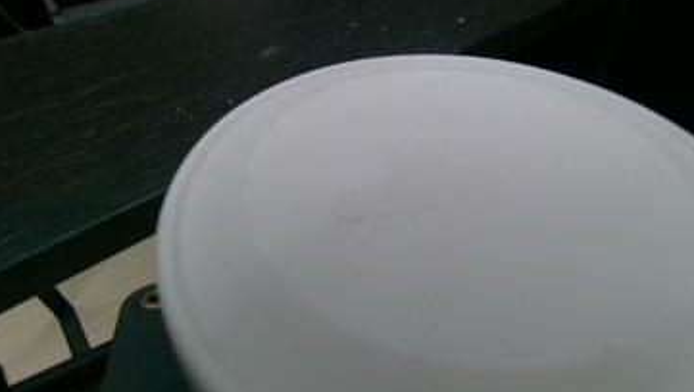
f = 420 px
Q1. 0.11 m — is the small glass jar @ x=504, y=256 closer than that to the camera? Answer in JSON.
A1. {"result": null}

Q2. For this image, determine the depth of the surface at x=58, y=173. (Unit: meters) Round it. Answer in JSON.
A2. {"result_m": 0.16}

